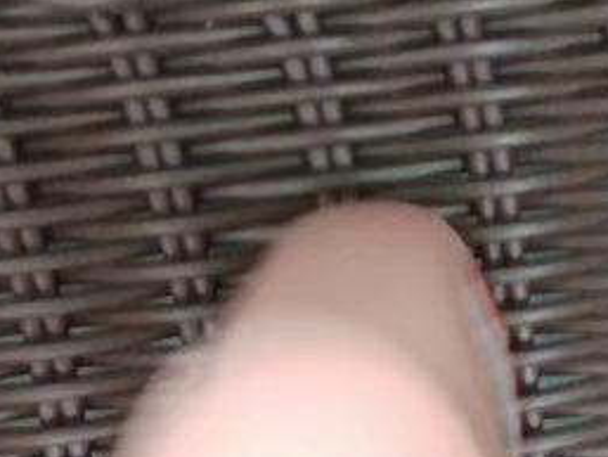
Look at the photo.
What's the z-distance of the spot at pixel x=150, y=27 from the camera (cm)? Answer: 18.2 centimetres
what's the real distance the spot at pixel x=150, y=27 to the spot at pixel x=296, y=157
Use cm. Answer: 2.4 centimetres
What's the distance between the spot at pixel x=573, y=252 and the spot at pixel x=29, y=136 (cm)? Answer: 7.1 centimetres
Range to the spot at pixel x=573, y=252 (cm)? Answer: 18.6 centimetres
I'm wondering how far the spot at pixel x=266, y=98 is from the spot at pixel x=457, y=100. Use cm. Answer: 2.4 centimetres
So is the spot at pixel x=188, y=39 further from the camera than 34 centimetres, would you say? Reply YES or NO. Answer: NO
